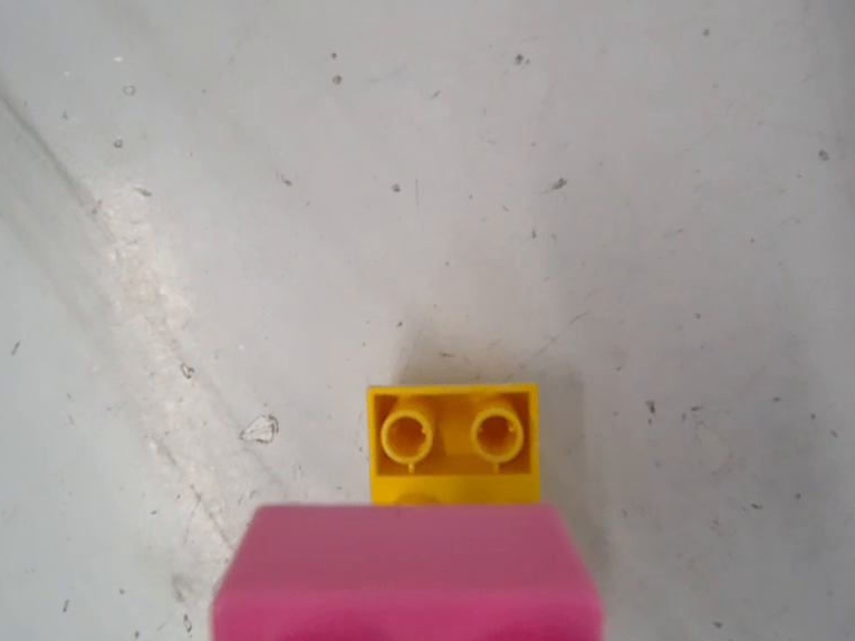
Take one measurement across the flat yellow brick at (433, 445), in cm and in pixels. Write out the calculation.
Physical size ≈ 3.1 cm
Edges: (370, 447), (540, 444)
Size in pixels = sqrt((540 - 370)^2 + (447 - 444)^2) = 170 px
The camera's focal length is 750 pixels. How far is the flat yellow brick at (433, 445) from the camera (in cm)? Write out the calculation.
Distance from the camera = focal length * physical size / size in pixels = 750 * 3.1 / 170 = 13.7 cm
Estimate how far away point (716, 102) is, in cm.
14.5
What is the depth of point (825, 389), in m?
0.15
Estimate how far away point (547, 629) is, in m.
0.06
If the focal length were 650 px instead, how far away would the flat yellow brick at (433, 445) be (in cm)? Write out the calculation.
Distance from the camera = focal length * physical size / size in pixels = 650 * 3.1 / 170 = 11.9 cm
